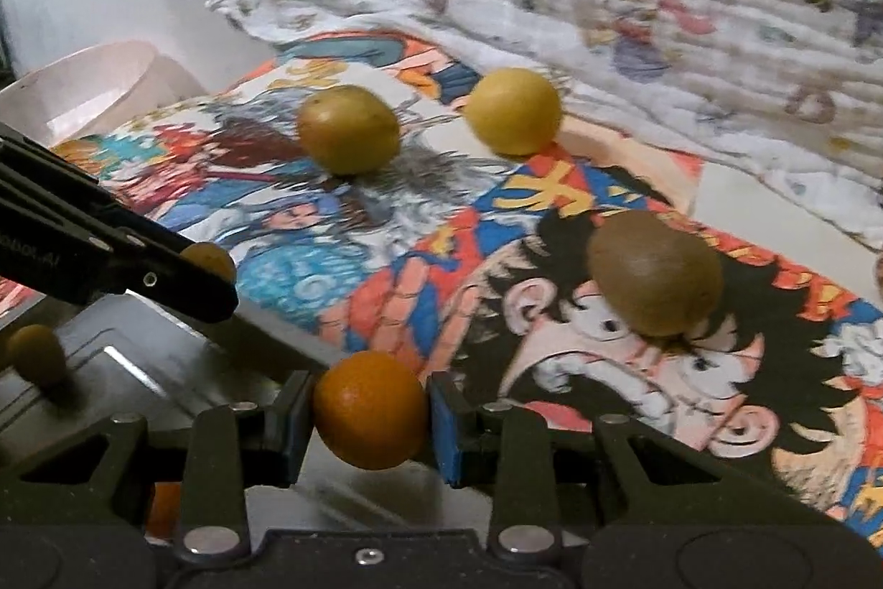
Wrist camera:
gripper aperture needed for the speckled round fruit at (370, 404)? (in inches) around 1.1 inches
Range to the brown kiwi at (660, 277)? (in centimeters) around 19.3 centimeters
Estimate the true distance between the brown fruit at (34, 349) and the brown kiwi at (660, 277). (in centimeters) around 26.5 centimeters
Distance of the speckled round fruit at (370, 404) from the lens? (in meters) around 0.126 meters
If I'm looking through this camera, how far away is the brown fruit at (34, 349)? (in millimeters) around 198 millimeters
